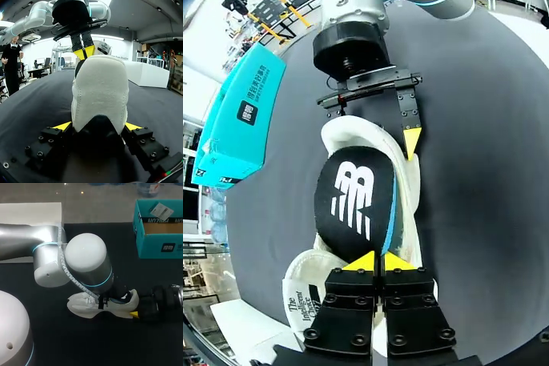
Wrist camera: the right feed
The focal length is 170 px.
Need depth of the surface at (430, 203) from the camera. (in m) 0.196
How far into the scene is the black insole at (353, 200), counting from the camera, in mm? 125
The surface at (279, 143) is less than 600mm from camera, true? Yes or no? yes
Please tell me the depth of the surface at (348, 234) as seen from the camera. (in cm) 12.5
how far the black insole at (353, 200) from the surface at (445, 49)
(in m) 0.321
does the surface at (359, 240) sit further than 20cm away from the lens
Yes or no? no
